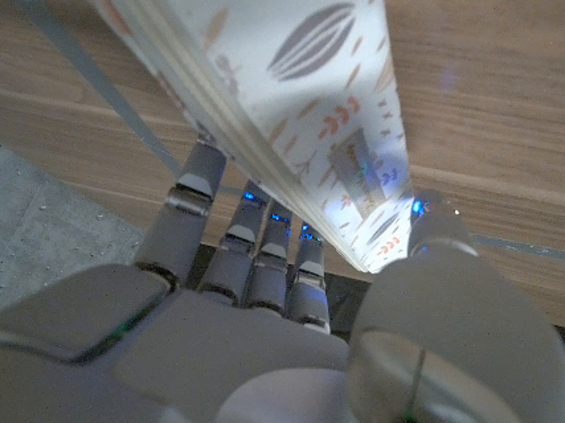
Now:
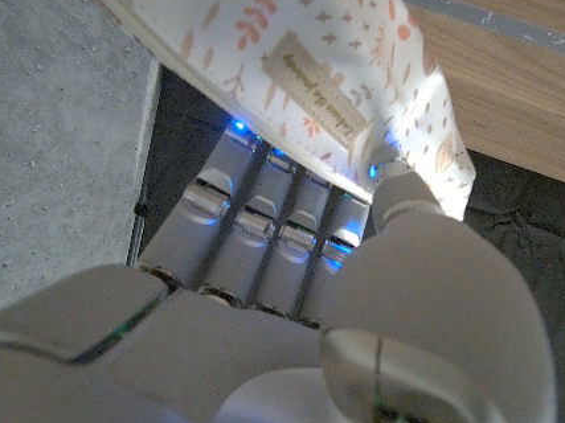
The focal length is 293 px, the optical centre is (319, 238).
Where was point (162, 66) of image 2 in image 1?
hidden
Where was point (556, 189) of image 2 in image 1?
out of view
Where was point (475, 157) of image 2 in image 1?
hidden
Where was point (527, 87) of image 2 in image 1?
[520, 274]
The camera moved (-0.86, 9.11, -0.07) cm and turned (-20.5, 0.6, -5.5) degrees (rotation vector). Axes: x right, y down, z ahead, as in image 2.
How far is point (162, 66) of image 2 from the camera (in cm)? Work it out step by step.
Match in image 1: hidden, so can't triangulate
Depth ≈ 61.8 cm
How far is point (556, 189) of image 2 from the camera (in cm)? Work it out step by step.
Match in image 1: out of view, so can't triangulate
Depth ≈ 57.8 cm
